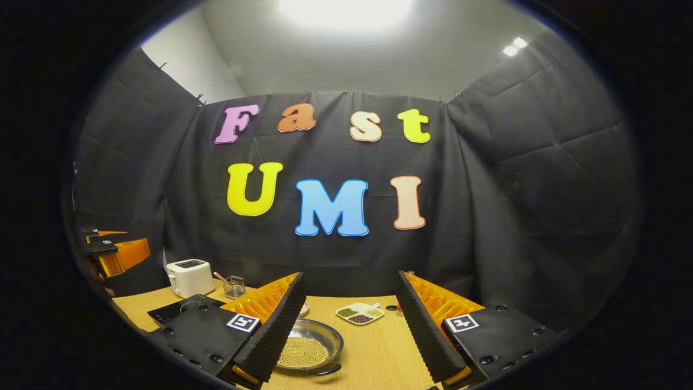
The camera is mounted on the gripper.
Work out how far the spot at x=433, y=217 is from the divided dish at x=360, y=314. Report lengths in m.
0.650 meters

Measure the spot at x=354, y=331 to the spot at x=396, y=65, straight line. Report lengths in m.
2.934 meters

What's the depth of the spot at x=354, y=331 in this frame, in m?
0.482 meters

Quick one: depth of the spot at x=310, y=166, in m?
0.982 meters

Which is closer to the camera if you compare the divided dish at x=360, y=314 and the spot at x=312, y=215?
the divided dish at x=360, y=314

Which is the closer of the two, the spot at x=396, y=65 or the spot at x=458, y=202?
the spot at x=458, y=202

